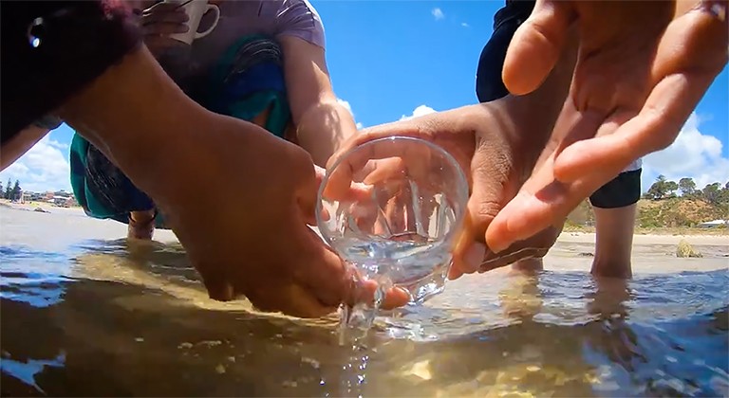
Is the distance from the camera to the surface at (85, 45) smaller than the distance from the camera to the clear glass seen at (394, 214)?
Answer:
yes
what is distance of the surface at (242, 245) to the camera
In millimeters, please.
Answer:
390
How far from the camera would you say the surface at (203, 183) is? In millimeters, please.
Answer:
385
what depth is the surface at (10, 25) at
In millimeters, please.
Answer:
348
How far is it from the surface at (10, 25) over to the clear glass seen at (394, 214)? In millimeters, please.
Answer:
233
